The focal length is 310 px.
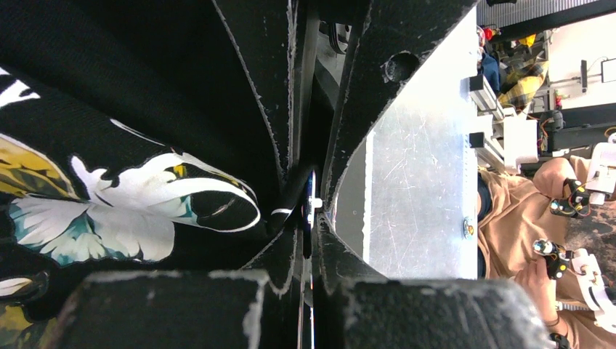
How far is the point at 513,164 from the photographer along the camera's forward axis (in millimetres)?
801

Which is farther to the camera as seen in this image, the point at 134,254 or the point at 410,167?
the point at 410,167

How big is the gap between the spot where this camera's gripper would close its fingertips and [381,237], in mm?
177

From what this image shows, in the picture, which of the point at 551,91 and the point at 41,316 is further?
the point at 551,91

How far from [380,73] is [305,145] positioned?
1.91 inches

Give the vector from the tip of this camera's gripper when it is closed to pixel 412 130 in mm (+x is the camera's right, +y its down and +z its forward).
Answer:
(122, -73, 229)

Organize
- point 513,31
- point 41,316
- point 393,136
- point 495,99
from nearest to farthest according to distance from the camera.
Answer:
point 41,316 → point 393,136 → point 495,99 → point 513,31

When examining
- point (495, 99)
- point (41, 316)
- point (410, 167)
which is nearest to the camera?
point (41, 316)

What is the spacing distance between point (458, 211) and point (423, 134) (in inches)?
7.67

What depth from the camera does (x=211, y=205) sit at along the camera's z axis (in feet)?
0.317

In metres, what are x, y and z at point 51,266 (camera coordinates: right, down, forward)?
(-0.085, 0.029, 0.101)

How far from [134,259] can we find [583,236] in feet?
3.336

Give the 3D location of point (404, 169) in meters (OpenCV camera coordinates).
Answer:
(0.103, -0.007, 0.354)

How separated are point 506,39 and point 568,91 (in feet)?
4.547

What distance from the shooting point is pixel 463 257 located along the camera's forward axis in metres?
0.546

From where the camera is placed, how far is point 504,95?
1172 millimetres

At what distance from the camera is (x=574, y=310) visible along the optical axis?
78.7cm

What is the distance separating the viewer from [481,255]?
34.34 inches

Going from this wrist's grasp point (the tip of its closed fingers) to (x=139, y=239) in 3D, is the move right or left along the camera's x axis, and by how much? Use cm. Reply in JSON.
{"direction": "left", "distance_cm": 6.0}

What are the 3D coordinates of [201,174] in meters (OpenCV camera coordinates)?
(-0.034, 0.000, 0.096)

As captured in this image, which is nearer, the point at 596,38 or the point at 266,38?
the point at 266,38

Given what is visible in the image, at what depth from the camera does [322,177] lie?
12.0cm

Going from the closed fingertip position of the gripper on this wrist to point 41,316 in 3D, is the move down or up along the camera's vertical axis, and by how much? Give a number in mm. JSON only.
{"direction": "down", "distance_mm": 27}

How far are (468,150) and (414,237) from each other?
30.4 cm

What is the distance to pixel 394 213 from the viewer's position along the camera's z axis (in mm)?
330

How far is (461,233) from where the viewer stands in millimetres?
539

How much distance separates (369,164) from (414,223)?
127 millimetres
